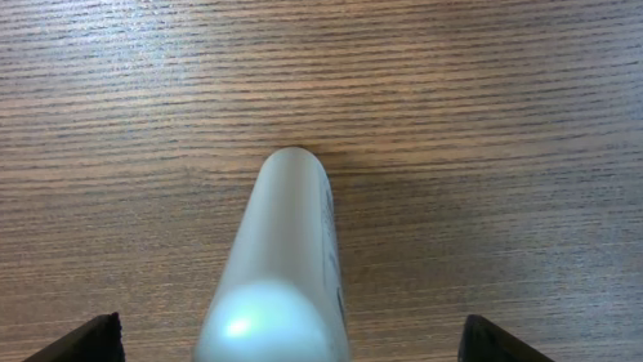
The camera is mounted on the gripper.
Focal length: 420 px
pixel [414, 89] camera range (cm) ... 15.1
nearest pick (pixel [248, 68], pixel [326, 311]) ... pixel [326, 311]
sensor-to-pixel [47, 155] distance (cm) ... 15.7
